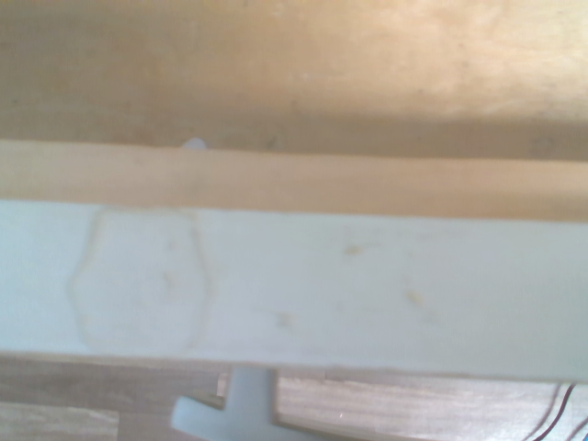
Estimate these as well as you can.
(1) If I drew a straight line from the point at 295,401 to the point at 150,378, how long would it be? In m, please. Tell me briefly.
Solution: Straight line: 0.233 metres.
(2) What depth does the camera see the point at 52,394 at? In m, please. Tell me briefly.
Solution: Maybe 0.894 metres.
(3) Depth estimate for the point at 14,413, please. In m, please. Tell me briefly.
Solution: Roughly 0.892 metres.
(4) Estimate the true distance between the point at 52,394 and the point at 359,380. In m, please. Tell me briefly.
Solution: ~0.487 metres
